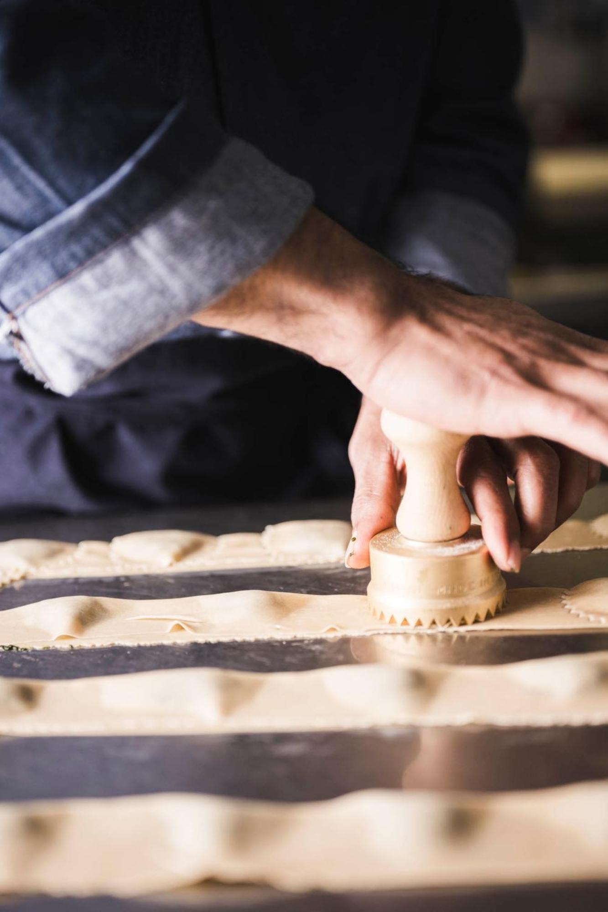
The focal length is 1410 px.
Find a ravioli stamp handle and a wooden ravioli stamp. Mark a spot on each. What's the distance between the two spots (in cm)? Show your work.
Ravioli stamp handle: at (428, 479), depth: about 60.5 cm
Wooden ravioli stamp: at (431, 540), depth: about 61.1 cm
Gap across the image: about 2.6 cm
Depth gap = 61.1 - 60.5 = 0.6 cm
Straight-line distance = sqrt(gap across the image^2 + depth gap^2) = sqrt(2.6^2 + 0.6^2) = 2.7 cm
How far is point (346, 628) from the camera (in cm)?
60.4
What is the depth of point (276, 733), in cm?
52.7
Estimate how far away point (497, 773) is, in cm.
49.4
